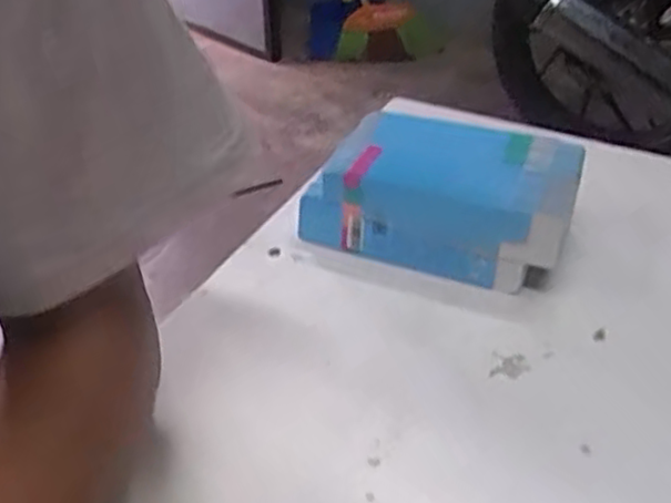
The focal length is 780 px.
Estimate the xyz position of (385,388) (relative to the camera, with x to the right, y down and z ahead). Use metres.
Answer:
(0.027, 0.074, 0.424)

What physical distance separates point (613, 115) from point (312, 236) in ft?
4.320

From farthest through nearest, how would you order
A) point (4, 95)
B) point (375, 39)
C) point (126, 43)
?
point (375, 39) → point (126, 43) → point (4, 95)

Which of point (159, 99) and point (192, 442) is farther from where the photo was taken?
point (192, 442)

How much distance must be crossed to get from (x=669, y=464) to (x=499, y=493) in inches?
3.29

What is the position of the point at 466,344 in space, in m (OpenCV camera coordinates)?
(0.075, 0.053, 0.451)

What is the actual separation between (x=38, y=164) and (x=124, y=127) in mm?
41

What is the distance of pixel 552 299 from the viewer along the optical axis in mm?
490

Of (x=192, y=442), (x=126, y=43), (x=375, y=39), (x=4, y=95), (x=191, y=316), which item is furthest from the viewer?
(x=375, y=39)

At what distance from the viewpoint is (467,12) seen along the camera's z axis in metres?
1.983

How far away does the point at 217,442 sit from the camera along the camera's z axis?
1.282 ft

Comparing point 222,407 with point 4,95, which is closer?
point 4,95

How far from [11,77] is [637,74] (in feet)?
4.246

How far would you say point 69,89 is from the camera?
0.959 feet

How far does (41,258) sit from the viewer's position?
12.20 inches

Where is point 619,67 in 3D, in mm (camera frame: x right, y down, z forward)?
(493, -321, 1393)

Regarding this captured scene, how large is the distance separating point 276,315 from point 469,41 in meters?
1.675

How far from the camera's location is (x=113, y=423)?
333 millimetres

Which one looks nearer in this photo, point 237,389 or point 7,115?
point 7,115

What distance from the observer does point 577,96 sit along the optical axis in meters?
1.750

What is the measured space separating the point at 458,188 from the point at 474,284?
0.061m

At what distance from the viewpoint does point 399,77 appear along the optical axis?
217.7cm

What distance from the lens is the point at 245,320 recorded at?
1.550 ft
